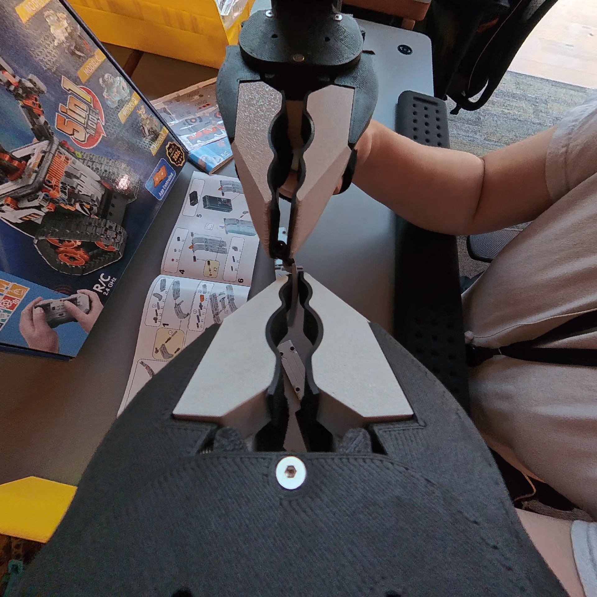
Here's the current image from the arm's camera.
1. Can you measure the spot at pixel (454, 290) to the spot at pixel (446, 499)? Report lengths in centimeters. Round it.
About 38 centimeters
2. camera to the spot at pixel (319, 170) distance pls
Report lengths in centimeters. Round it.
About 12 centimeters
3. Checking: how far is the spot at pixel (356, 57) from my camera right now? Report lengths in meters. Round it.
About 0.14 meters
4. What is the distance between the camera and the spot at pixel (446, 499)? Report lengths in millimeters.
About 46 millimeters
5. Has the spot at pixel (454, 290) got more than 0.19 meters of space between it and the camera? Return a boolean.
True
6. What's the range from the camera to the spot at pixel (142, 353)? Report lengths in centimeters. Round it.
About 31 centimeters
